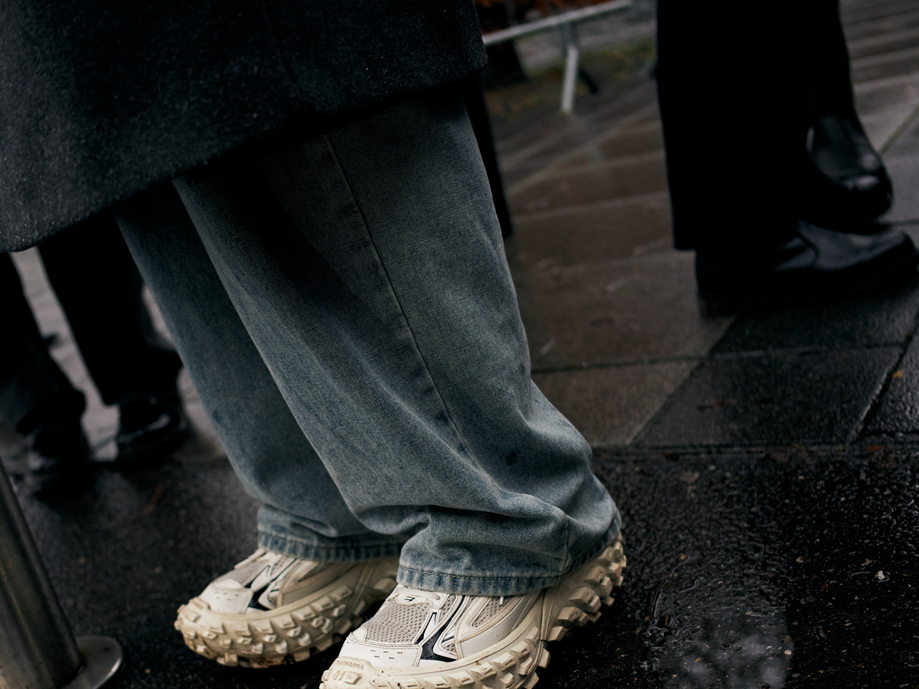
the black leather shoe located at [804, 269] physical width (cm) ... 11
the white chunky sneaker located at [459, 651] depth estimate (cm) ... 110
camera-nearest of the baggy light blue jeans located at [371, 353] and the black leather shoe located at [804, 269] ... baggy light blue jeans
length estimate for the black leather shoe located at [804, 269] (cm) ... 31
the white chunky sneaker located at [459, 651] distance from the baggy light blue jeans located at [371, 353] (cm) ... 26
